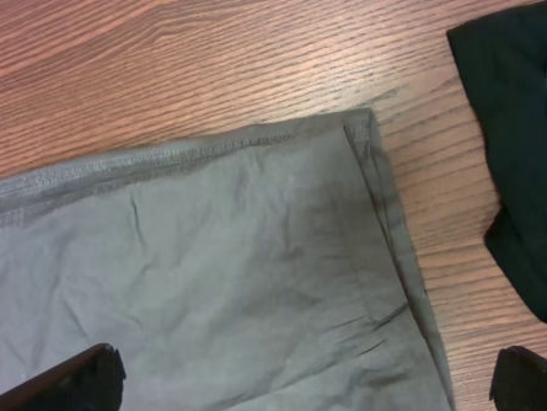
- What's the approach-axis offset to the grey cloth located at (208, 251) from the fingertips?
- about 20.8 cm
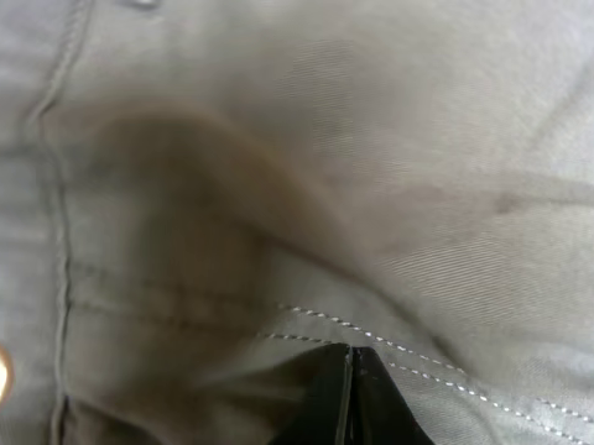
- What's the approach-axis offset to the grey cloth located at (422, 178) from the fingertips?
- about 3.4 cm
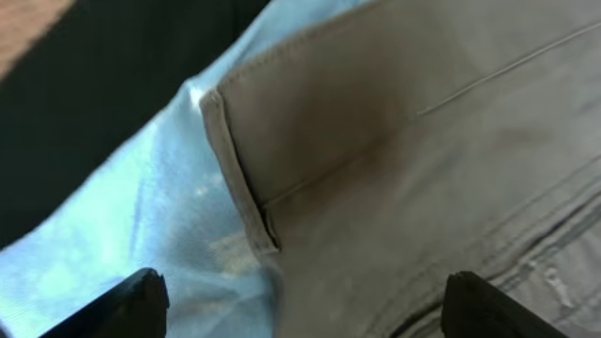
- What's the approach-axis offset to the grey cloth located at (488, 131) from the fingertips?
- about 5.9 cm
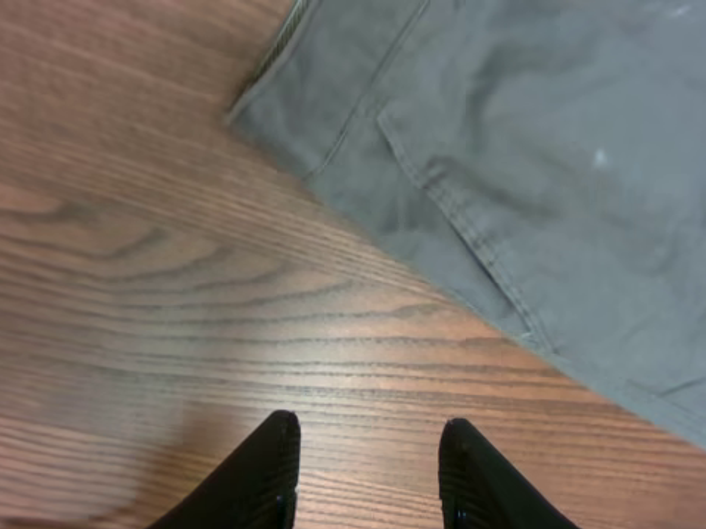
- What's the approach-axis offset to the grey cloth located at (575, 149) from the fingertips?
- about 16.4 cm
